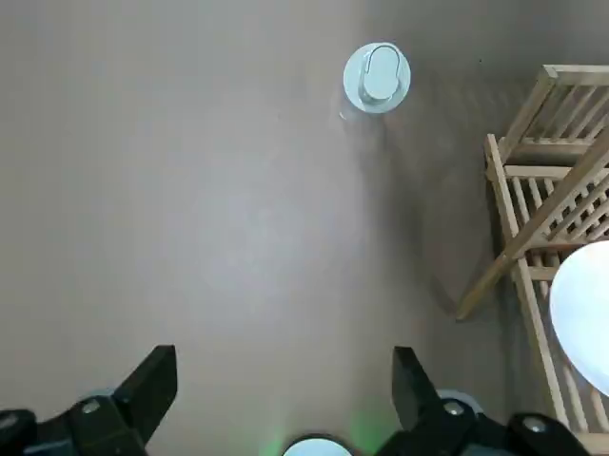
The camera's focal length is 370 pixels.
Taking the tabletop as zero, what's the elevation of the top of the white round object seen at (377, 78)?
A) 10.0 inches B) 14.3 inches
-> A
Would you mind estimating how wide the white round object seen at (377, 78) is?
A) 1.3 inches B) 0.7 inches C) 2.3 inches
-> C
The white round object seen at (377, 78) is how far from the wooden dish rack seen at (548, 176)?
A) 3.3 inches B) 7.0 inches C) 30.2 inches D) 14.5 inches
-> D
